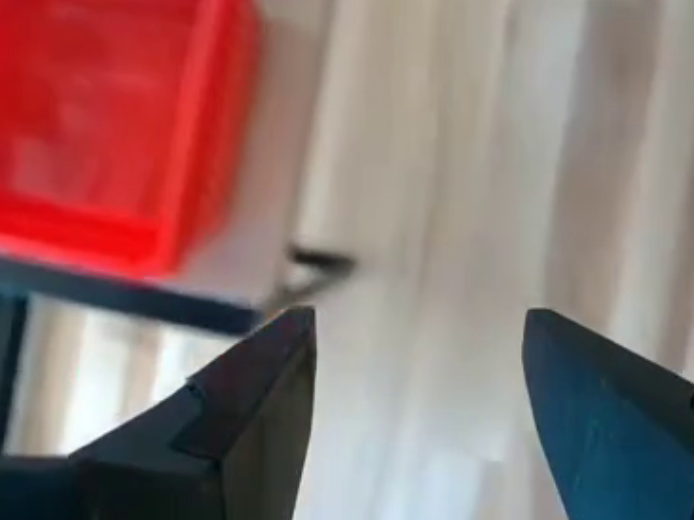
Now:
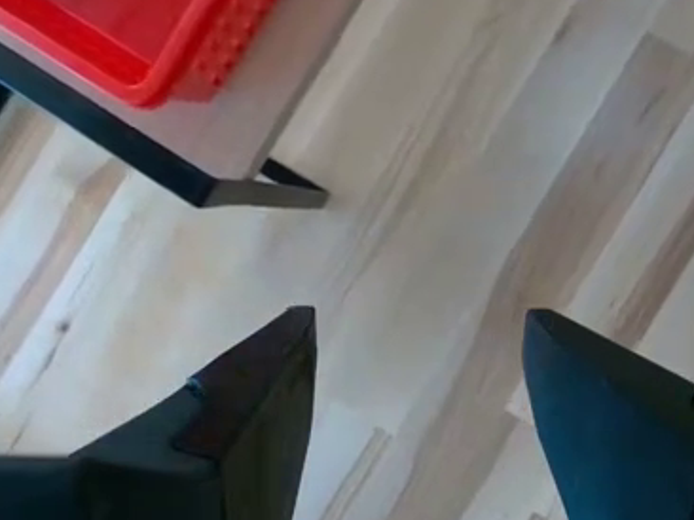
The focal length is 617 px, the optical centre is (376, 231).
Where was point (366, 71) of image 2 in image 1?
[346, 134]
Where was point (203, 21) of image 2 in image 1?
[193, 182]
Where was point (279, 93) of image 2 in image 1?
[280, 204]
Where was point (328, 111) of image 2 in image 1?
[326, 184]
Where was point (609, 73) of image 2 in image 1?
[569, 45]
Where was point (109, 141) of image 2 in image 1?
[147, 314]
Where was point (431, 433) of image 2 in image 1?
[540, 446]
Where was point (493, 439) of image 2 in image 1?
hidden
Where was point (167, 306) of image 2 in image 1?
hidden
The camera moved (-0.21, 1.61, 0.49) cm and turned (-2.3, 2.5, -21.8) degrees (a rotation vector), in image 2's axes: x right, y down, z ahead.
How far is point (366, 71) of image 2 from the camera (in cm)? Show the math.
In image 1: (346, 134)
Lens distortion: small
Without the rotation = (346, 134) rotated by (2.3, -2.5, 21.8) degrees = (363, 99)
Parallax in y = 99 − 71 = 28 px
Pixels from centre = 99 − 231 = -132 px
Depth = (focal length × move down − pixels from centre × move ahead) / parallax = (617 × 1.61 − (-132) × 0.49) / 28 = (993.37 − (-64.68)) / 28 = 1058.05 / 28 = 37.8 cm
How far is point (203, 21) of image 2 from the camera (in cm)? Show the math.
In image 1: (193, 182)
Lens distortion: small
Without the rotation = (193, 182) rotated by (2.3, -2.5, 21.8) degrees = (200, 86)
Parallax in y = 86 − 21 = 65 px
Pixels from centre = 86 − 231 = -145 px
Depth = (focal length × move down − pixels from centre × move ahead) / parallax = (617 × 1.61 − (-145) × 0.49) / 65 = (993.37 − (-71.05)) / 65 = 1064.42 / 65 = 16.4 cm
